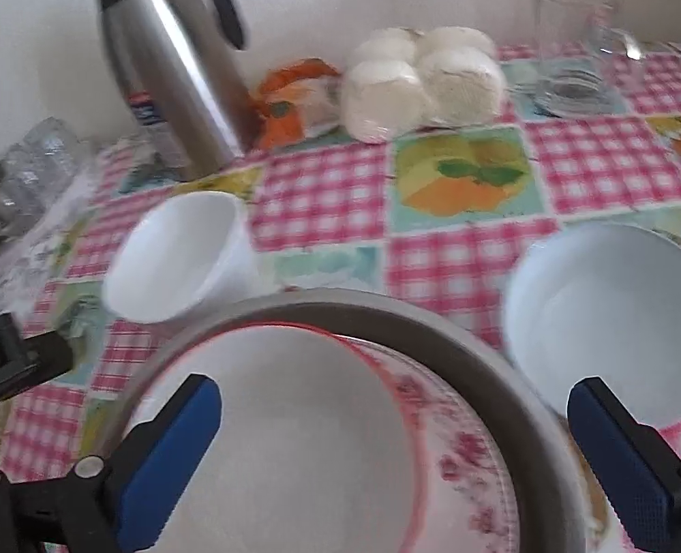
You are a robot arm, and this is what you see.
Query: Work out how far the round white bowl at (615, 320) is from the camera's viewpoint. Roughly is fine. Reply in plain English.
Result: The round white bowl at (615, 320) appears at a camera distance of 18 centimeters.
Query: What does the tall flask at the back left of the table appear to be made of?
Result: It appears to be made of polished metal, most likely stainless steel.
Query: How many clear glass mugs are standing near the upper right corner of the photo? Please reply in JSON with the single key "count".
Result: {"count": 1}
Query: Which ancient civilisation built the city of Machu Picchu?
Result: The Inca civilisation
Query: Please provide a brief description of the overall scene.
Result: The scene shows a table covered with a patterned cloth of pink checks and fruit pictures, on which various pieces of kitchenware are set out. A large basin holding dishes occupies the foreground, with white bowls on either side of it. Towards the back are a flask, an orange package, some pale rounded items in clear wrapping and a glass mug.
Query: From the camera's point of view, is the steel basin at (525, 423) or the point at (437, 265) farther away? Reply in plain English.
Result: Ranking the point at (437, 265) and the steel basin at (525, 423) by depth, the farther comes out as the point at (437, 265).
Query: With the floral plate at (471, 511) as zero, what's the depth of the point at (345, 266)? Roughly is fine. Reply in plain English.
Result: Subtracting the depth of the floral plate at (471, 511) from that of the point at (345, 266) gives 15 centimeters.
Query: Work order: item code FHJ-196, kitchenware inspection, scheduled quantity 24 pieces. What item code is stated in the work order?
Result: The item code stated in the work order is FHJ-196.
